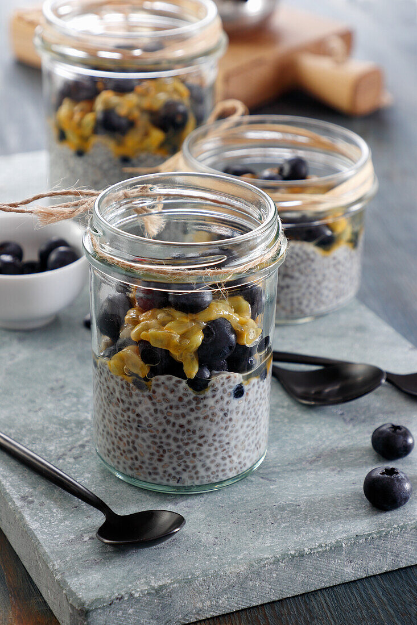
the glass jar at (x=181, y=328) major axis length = 11.1 cm
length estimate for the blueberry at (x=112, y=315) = 1.6 cm
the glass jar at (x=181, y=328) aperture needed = 6.4 cm
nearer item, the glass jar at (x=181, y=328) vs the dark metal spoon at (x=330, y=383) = The glass jar
